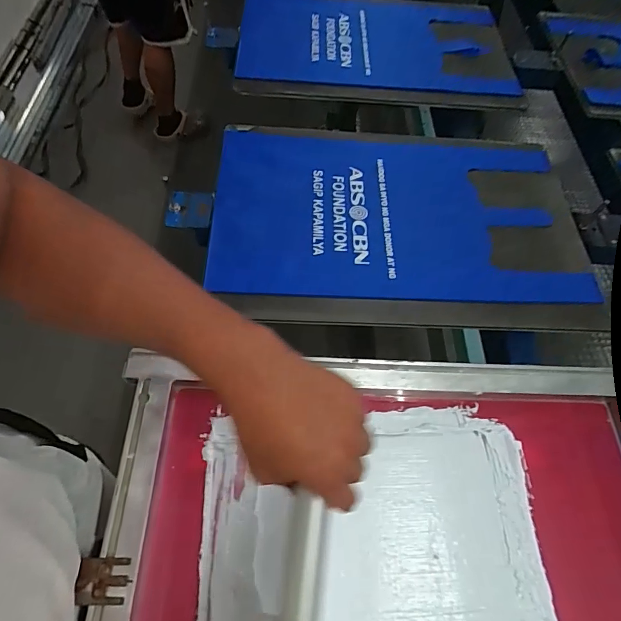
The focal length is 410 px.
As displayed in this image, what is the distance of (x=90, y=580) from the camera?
15.37 inches

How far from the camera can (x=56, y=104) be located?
1.811m

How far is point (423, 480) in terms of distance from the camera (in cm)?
48.0

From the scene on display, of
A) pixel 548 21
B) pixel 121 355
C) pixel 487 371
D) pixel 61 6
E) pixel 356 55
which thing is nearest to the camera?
pixel 487 371

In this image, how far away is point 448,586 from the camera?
43.0 cm

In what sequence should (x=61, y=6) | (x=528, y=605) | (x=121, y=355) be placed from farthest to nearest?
(x=61, y=6), (x=121, y=355), (x=528, y=605)

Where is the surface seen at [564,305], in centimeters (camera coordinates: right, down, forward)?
(37.2, -0.8, 60.4)

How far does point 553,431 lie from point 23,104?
2.138 meters

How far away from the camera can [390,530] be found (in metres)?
0.454

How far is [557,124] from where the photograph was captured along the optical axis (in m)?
1.968

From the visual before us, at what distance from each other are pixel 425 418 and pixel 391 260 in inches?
9.51

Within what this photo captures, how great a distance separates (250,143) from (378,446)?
54.5 cm

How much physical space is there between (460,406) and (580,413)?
157 millimetres

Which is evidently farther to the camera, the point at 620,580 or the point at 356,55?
the point at 356,55

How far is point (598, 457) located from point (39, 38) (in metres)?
2.384

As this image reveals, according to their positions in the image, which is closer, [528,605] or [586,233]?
[528,605]

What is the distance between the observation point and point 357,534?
0.455 metres

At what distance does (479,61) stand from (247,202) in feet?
2.222

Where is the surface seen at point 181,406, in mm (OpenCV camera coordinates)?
(-155, 115, 496)

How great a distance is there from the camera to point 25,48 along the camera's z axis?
1708mm

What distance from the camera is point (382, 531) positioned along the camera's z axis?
45.3 centimetres

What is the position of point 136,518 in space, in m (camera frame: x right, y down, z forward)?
(-0.181, 0.216, 0.429)

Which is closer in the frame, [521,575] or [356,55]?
[521,575]
